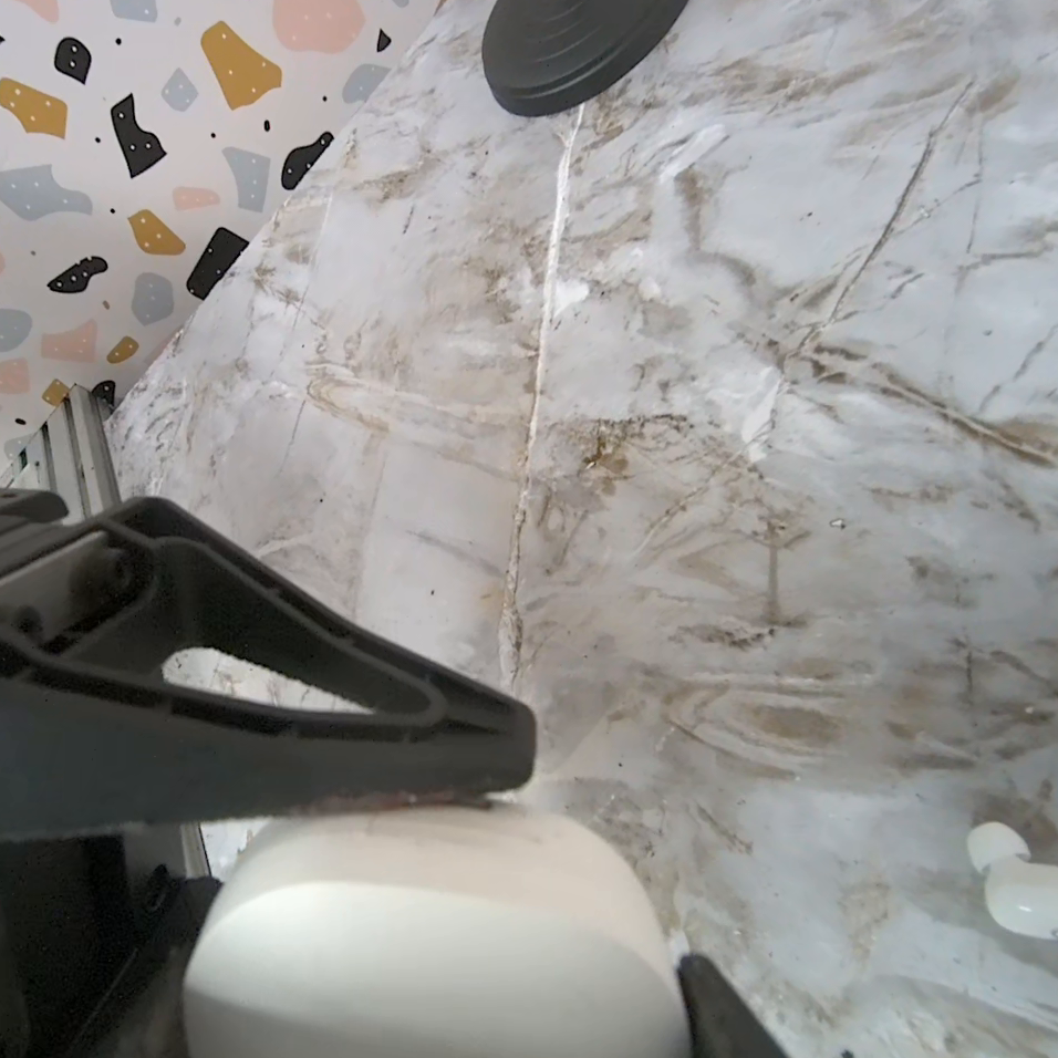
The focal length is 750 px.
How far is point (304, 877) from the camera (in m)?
0.084
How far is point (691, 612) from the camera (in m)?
0.252
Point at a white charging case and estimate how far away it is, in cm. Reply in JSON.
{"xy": [434, 998], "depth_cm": 8.3}
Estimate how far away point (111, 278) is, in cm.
56.1
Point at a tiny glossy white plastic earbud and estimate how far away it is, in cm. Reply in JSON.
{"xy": [1046, 901], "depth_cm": 16.8}
